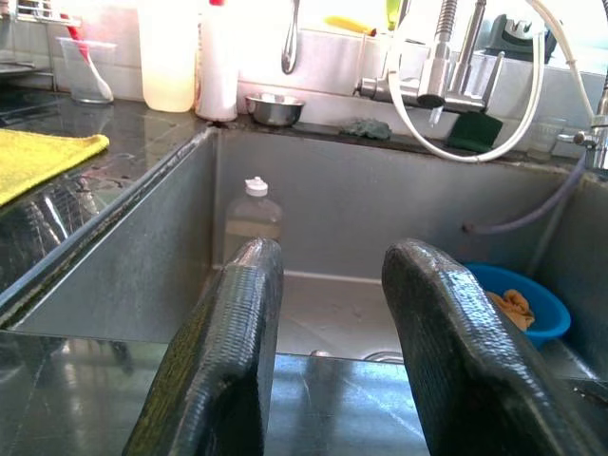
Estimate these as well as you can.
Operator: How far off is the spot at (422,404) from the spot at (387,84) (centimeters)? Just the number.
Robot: 47.9
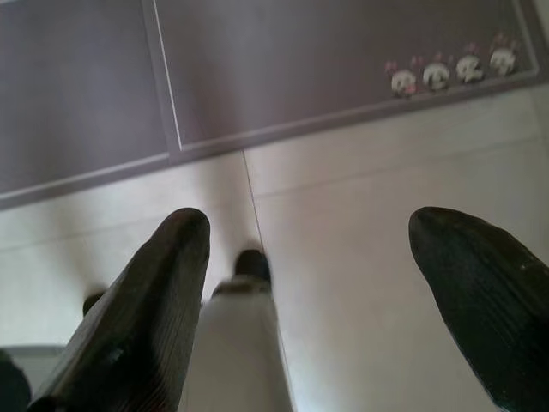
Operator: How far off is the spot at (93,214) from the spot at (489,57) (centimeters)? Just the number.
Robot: 82.3
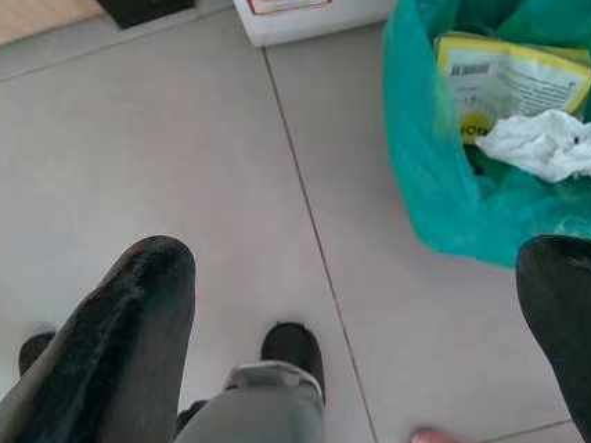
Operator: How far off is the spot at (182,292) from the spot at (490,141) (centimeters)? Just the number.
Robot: 35.8
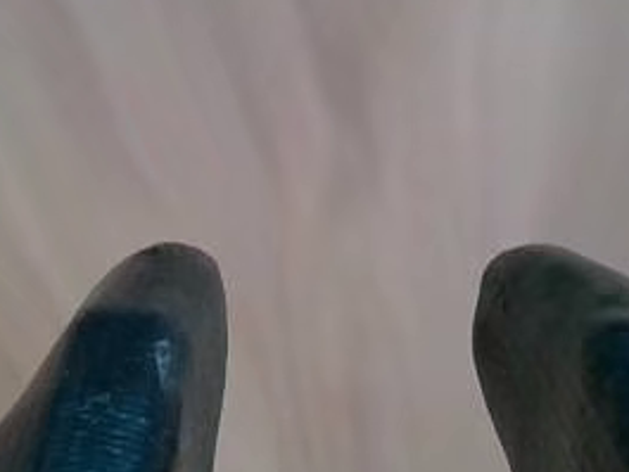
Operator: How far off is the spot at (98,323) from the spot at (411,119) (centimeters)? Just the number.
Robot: 18.3
